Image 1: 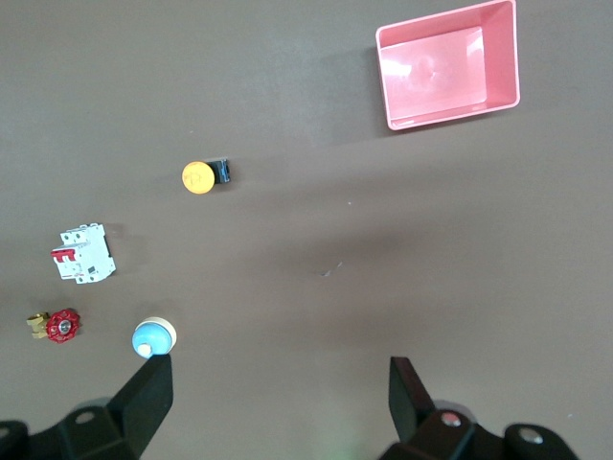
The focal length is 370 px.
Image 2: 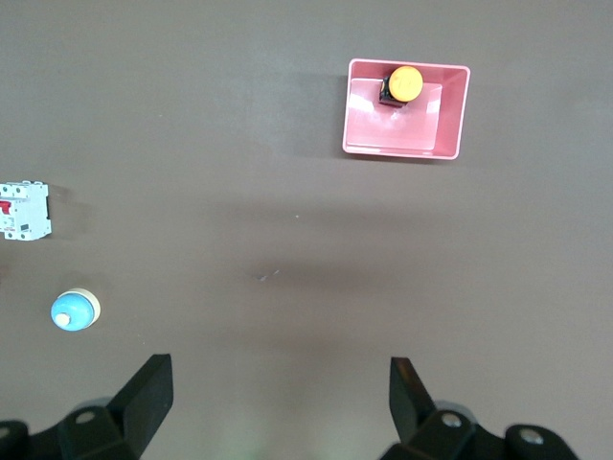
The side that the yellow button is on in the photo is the right.
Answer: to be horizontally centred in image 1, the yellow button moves right.
